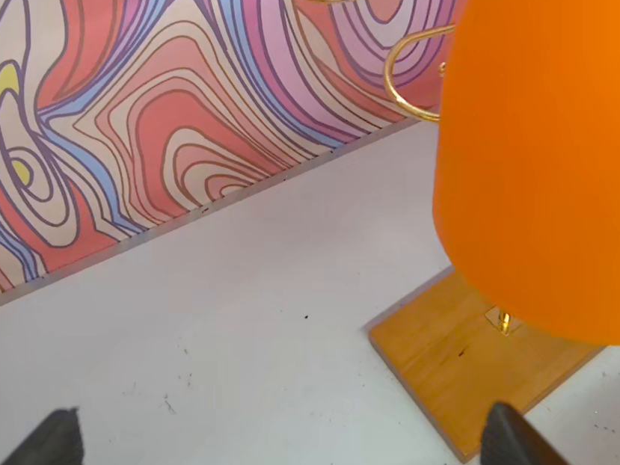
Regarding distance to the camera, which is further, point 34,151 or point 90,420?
point 34,151

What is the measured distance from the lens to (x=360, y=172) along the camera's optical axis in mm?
658

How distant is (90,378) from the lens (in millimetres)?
528

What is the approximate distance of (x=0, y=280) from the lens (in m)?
0.623

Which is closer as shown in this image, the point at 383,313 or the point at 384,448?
the point at 384,448

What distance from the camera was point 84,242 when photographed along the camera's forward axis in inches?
25.18

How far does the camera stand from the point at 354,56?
0.646 metres

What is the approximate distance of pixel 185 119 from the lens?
59.8cm

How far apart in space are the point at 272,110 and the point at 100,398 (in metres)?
0.368

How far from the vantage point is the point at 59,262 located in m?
0.642

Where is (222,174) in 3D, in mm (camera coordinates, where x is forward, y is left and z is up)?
(667, 120, 76)

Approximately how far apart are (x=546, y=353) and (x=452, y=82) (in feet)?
1.168

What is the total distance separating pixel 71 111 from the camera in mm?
529

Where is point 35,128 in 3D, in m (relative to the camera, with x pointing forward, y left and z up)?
(0.523, 0.306, 0.108)

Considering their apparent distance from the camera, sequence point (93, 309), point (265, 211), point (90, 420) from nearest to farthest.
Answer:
point (90, 420) → point (93, 309) → point (265, 211)

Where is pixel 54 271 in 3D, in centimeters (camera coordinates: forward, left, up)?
(64.5, 33.7, -4.5)

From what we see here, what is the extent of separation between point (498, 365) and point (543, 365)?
35 mm

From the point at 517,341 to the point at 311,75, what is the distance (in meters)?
0.367

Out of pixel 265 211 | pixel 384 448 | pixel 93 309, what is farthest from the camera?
pixel 265 211

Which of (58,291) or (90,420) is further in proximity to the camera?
(58,291)

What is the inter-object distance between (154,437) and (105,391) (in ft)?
0.249

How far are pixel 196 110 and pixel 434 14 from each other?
33.9cm

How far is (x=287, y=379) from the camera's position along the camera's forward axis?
500 millimetres
